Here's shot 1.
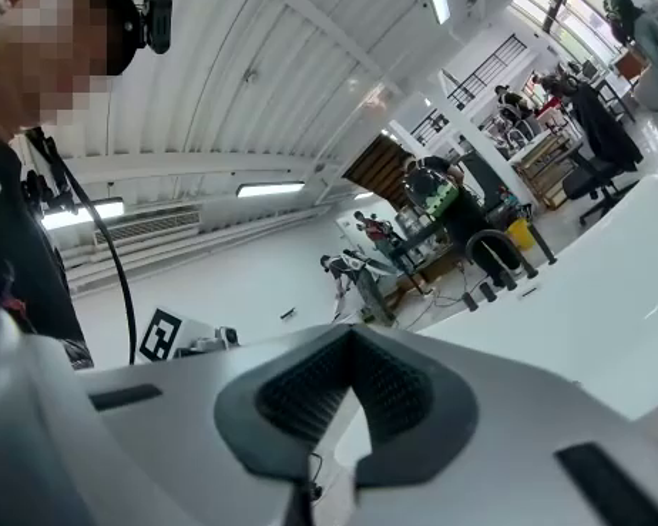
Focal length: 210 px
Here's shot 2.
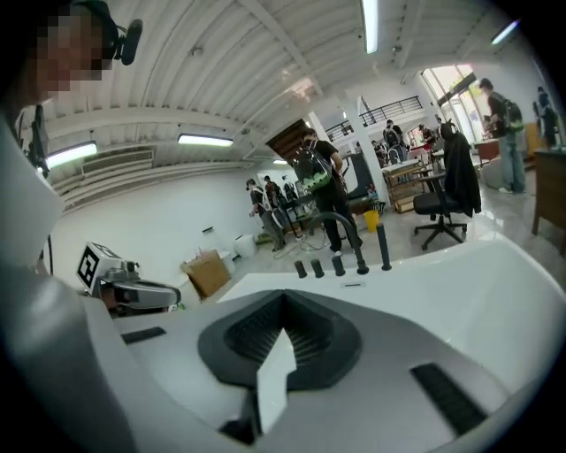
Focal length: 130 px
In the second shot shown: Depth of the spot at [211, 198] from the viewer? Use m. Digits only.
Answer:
3.24
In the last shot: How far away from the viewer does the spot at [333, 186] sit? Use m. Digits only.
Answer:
1.40
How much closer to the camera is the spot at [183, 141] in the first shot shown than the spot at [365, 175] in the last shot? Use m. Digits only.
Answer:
1.03
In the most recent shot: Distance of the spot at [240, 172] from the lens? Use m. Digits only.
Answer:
4.15
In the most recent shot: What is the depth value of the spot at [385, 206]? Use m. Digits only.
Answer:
2.26
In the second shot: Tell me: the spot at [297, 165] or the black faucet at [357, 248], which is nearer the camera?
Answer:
black faucet at [357, 248]
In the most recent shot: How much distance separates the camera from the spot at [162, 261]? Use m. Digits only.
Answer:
2.07
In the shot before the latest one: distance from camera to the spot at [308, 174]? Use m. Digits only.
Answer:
3.05
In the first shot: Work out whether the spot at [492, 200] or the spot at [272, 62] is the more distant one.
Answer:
spot at [492, 200]
